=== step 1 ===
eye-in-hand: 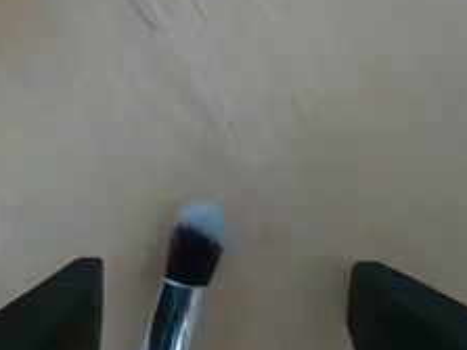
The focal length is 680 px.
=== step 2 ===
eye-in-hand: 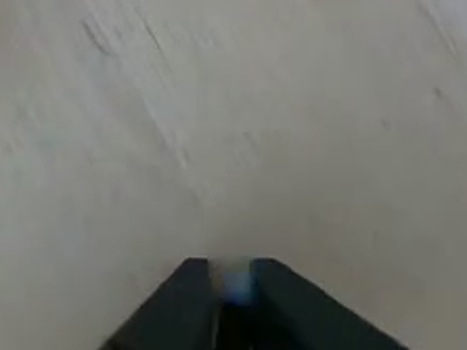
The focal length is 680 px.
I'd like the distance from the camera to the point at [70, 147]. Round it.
0.10 meters.
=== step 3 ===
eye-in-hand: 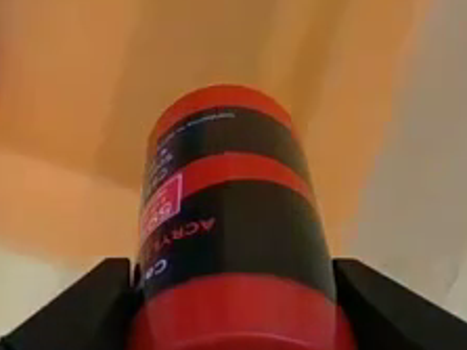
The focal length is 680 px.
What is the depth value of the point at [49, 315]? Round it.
0.08 meters.
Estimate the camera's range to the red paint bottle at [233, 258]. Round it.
0.09 meters.
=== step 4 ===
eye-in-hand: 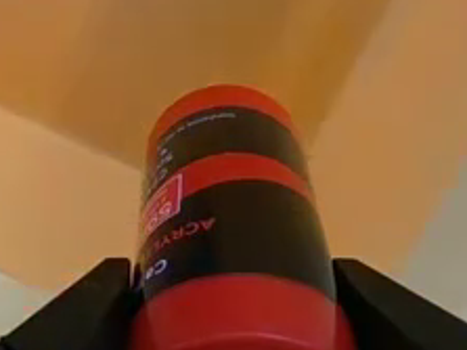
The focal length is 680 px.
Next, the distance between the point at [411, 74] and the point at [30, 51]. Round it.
0.11 meters.
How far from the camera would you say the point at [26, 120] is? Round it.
0.19 meters.
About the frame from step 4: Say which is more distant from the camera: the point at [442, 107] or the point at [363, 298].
The point at [442, 107].
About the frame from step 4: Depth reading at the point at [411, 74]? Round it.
0.19 meters.
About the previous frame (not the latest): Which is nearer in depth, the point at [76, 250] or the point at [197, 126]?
The point at [197, 126].
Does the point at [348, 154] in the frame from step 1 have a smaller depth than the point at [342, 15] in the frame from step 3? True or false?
True.
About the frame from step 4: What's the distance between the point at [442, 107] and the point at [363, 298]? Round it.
0.12 meters.
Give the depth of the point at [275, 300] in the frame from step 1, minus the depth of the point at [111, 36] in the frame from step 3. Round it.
-0.14 meters.
